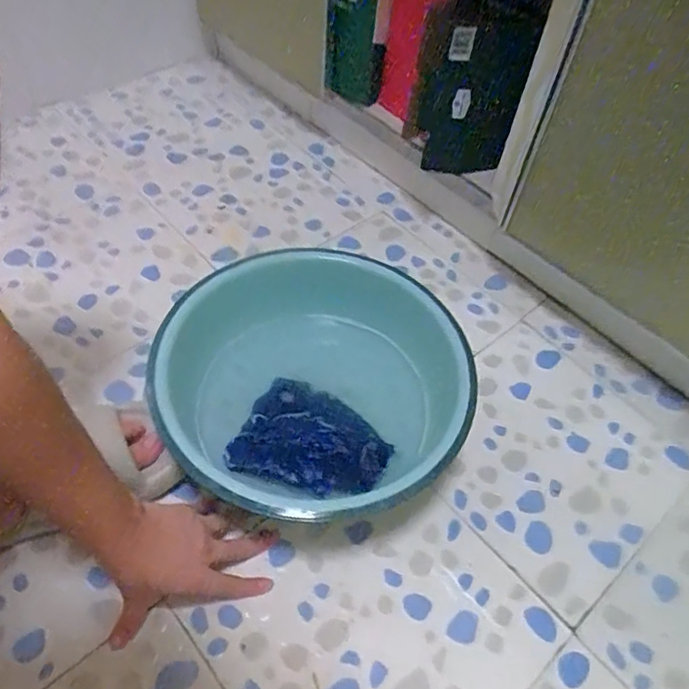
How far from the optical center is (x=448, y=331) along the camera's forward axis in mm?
636

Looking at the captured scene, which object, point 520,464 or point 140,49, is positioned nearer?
point 520,464

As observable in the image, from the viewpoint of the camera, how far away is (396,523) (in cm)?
63.5

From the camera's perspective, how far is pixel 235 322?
0.71 m

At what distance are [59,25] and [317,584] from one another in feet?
3.75

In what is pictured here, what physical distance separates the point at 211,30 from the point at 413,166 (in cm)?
53.8

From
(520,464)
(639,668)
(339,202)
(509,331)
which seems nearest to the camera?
(639,668)

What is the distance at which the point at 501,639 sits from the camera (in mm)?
573

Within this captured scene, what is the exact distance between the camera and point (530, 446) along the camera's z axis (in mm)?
712

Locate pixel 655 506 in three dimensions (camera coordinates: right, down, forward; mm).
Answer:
(367, 191, 675)

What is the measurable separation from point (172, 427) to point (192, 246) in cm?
38.5

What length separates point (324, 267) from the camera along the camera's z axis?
2.296 ft

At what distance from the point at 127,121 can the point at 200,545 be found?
80.1cm

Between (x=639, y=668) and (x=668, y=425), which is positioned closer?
(x=639, y=668)

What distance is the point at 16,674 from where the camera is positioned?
1.709 feet

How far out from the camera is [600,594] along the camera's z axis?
60.9cm

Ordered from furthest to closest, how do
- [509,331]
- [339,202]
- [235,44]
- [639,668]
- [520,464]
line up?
[235,44]
[339,202]
[509,331]
[520,464]
[639,668]

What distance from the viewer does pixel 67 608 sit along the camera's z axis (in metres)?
0.56

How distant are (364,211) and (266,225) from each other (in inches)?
6.66

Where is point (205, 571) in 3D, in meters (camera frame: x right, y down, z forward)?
(-0.133, 0.216, 0.545)

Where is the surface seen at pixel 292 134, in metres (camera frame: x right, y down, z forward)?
(-0.092, -0.370, 1.008)

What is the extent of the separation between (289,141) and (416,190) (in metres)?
0.25

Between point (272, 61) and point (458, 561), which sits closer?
point (458, 561)
